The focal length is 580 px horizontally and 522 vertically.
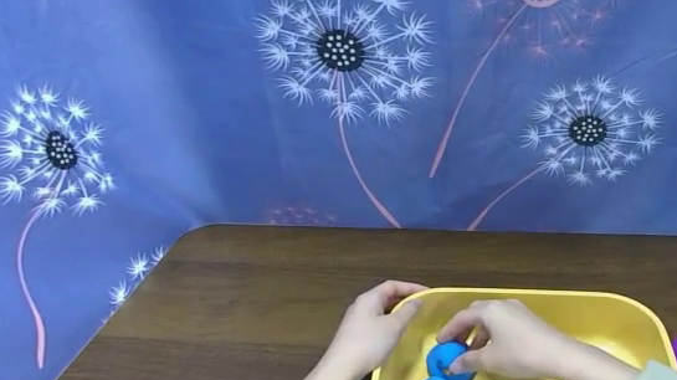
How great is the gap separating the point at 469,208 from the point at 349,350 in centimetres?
30.0

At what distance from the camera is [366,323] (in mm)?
499

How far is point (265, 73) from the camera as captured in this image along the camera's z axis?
632mm

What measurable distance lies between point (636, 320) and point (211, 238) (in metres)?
0.542

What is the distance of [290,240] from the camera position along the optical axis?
0.785m

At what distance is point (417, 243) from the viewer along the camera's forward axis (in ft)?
2.443

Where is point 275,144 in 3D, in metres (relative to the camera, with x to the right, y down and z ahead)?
(-0.071, -0.060, 0.701)

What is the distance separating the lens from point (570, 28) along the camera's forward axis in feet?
1.697

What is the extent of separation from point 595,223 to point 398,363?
0.322 metres

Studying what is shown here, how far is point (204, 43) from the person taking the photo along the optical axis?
62.9cm

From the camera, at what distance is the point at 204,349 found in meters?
0.628

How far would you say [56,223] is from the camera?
61.4cm

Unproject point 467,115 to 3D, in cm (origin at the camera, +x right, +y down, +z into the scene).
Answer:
(13.9, -8.9, 61.0)

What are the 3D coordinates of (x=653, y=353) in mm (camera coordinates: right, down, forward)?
(272, 159, 467)

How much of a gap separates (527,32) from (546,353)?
1.076 feet

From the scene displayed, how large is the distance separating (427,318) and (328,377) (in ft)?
0.466

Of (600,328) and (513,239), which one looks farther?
(513,239)

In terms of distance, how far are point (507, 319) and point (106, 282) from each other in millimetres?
456

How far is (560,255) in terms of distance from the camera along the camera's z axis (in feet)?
2.224
